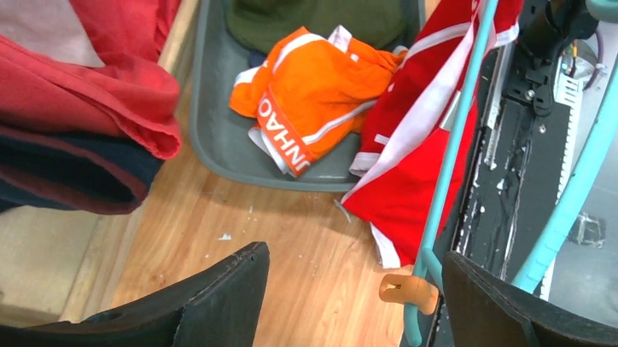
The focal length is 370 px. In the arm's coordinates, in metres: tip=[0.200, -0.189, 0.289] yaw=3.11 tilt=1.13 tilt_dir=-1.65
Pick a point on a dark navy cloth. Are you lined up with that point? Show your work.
Dark navy cloth: pixel (68, 170)
Spot straight below the gripper: (328, 284)
Gap right in the picture ≈ -0.164 m
Gap up in the picture ≈ 0.053 m
Picture right, in the arm's axes = (cos(yaw), sin(yaw)) = (cos(3.11), sin(3.11)) = (-1.000, 0.032)
Picture up, in the arm's axes = (-sin(yaw), cos(yaw)) = (-0.032, -1.000)
Move = gap right × picture right + gap up × picture up = -0.164 × (-1.000, 0.032) + 0.053 × (-0.032, -1.000) = (0.162, -0.058) m
New position = tip + move = (0.200, -0.189) + (0.162, -0.058) = (0.362, -0.247) m
Distance to move = √(0.162² + (-0.058)²) = 0.172 m
Lined up (within 0.02 m)? 0.172 ≥ 0.02, so no
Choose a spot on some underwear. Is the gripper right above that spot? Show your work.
Underwear: pixel (307, 94)
Spot straight below the gripper: (328, 284)
Gap right in the picture ≈ -0.033 m
Gap up in the picture ≈ 0.194 m
Picture right, in the arm's axes = (cos(yaw), sin(yaw)) = (cos(3.11), sin(3.11)) = (-1.000, 0.032)
Picture up, in the arm's axes = (-sin(yaw), cos(yaw)) = (-0.032, -1.000)
Move = gap right × picture right + gap up × picture up = -0.033 × (-1.000, 0.032) + 0.194 × (-0.032, -1.000) = (0.027, -0.195) m
New position = tip + move = (0.200, -0.189) + (0.027, -0.195) = (0.227, -0.384) m
Distance to move = √(0.027² + (-0.195)²) = 0.197 m
Lined up (within 0.02 m)? 0.197 ≥ 0.02, so no
